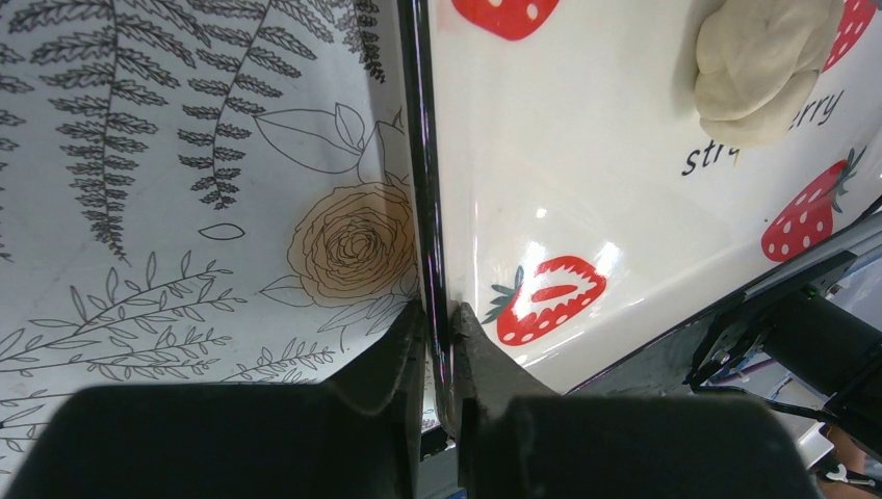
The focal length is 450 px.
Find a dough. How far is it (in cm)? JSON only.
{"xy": [767, 38], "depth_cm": 12.3}
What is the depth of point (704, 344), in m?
0.331
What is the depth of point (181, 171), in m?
0.090
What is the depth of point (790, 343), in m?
0.344
